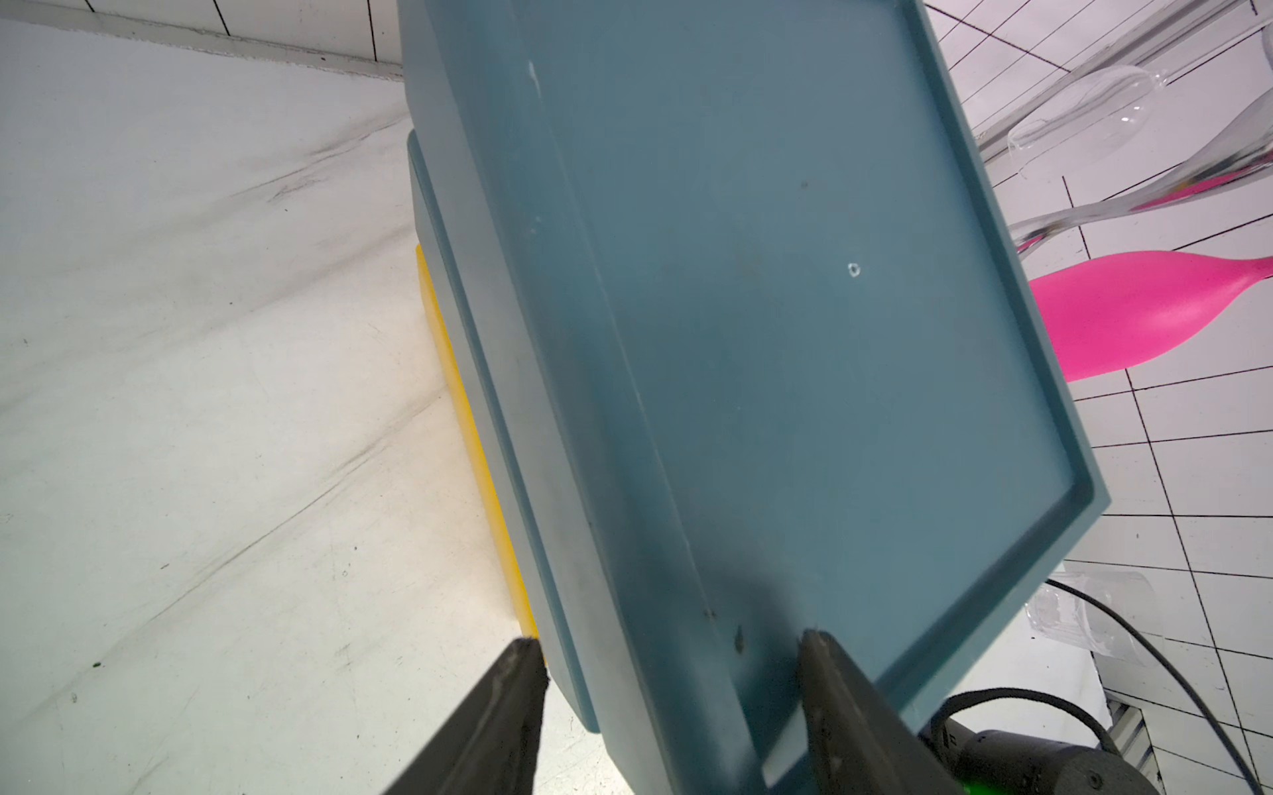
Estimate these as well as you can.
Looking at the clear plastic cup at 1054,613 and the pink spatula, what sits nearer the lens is the pink spatula.
